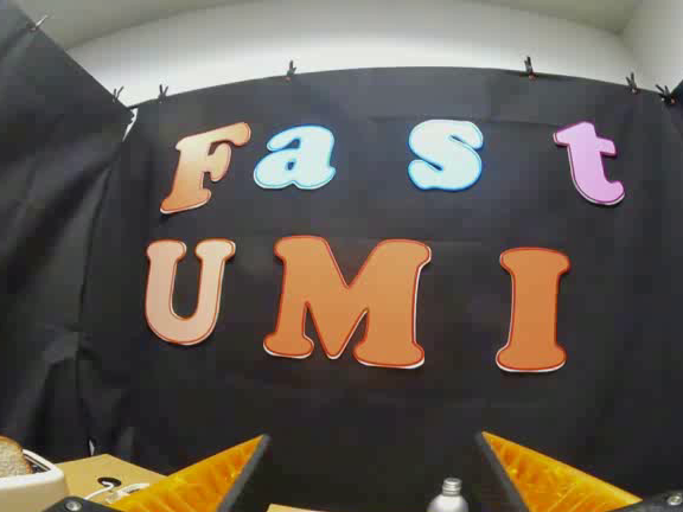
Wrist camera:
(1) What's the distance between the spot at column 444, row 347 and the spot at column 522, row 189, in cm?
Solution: Approximately 46.0 cm.
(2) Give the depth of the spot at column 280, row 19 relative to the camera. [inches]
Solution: Approximately 61.9 in.
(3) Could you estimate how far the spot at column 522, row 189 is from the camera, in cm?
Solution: Approximately 83.1 cm.
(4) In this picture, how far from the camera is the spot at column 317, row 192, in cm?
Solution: Approximately 97.1 cm.
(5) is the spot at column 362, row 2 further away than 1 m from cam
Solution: Yes.
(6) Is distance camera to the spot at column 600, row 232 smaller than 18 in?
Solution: No.
